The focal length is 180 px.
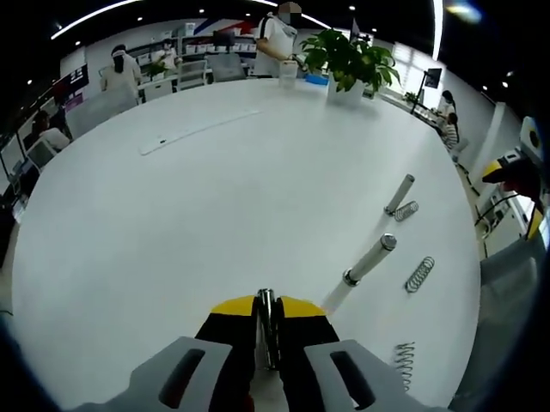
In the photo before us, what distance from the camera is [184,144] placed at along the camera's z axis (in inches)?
10.53

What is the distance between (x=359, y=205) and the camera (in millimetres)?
196

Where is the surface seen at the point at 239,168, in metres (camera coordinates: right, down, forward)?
(-0.040, -0.058, 0.225)

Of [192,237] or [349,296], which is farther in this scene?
[192,237]

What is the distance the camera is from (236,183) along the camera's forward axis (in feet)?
0.673

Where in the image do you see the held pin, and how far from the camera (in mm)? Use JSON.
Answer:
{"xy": [267, 322], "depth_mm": 98}

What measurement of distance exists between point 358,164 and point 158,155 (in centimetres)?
32.3

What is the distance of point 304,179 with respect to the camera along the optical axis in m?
0.219

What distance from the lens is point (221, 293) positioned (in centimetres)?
12.2

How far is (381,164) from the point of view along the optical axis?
0.900ft

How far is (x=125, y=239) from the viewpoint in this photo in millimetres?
142

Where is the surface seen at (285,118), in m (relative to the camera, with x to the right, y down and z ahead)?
(0.034, -0.218, 0.372)

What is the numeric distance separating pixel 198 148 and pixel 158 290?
0.219 metres

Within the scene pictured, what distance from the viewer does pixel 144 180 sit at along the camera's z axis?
0.660ft

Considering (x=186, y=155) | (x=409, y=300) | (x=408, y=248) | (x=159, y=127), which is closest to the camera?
(x=409, y=300)

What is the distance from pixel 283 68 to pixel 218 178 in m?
0.742

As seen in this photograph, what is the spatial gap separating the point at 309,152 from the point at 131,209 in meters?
0.262

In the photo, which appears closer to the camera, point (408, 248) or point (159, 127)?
point (408, 248)
